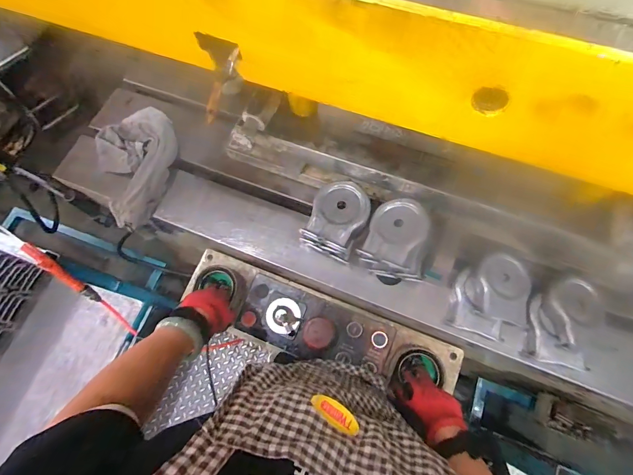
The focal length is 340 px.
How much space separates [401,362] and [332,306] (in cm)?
15.9

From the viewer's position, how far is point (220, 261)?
72.2cm

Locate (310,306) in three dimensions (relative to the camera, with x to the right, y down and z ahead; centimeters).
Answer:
(-1.1, 13.5, 67.3)

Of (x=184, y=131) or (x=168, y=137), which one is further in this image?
(x=184, y=131)

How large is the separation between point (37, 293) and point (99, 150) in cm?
60.2

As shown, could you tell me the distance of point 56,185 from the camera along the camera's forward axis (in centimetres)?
73.9

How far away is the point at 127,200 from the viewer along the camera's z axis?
2.223 ft

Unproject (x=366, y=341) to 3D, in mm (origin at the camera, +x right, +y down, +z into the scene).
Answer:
(95, 197, 652)

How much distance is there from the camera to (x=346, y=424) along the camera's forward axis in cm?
29.8

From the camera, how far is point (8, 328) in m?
0.97

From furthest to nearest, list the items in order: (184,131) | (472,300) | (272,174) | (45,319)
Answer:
(45,319) > (184,131) > (272,174) > (472,300)

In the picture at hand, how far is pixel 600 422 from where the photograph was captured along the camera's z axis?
793 millimetres

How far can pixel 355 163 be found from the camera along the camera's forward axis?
1.911ft

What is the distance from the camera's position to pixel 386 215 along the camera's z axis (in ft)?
1.92

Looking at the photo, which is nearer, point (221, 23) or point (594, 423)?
point (221, 23)

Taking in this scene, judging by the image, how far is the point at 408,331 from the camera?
2.154ft

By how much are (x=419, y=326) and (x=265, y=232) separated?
1.122ft

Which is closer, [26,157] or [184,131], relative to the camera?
[184,131]

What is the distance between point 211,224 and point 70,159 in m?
0.34

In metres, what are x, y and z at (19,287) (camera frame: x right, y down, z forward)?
(-0.846, 0.141, 0.983)

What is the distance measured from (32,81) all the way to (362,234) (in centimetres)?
199.5

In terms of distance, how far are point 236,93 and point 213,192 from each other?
0.789ft

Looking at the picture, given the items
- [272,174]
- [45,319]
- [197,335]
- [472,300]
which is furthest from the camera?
[45,319]
